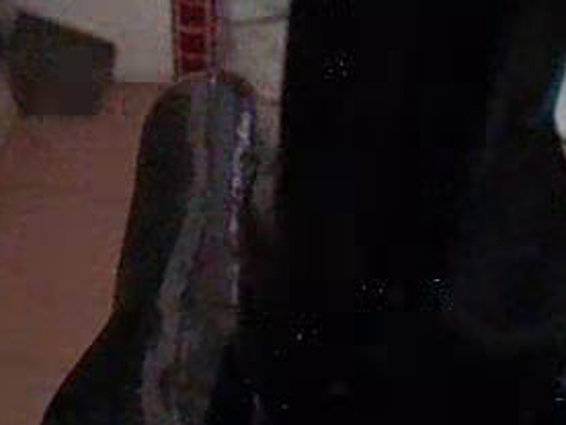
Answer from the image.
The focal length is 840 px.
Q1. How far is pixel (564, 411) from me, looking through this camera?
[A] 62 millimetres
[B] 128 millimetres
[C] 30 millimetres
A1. A

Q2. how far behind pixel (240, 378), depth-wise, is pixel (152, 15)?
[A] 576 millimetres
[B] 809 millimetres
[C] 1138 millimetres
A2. C

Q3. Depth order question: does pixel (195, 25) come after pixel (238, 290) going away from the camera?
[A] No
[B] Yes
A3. B

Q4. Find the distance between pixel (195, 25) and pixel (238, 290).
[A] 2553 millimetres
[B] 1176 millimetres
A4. B

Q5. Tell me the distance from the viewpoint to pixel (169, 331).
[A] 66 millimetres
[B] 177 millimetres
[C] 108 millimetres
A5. A

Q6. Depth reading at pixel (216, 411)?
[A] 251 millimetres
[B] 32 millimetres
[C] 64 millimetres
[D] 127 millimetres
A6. C

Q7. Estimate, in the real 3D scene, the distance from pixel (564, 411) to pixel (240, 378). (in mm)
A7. 25 millimetres

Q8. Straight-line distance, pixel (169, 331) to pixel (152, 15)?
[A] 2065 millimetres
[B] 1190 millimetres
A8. B

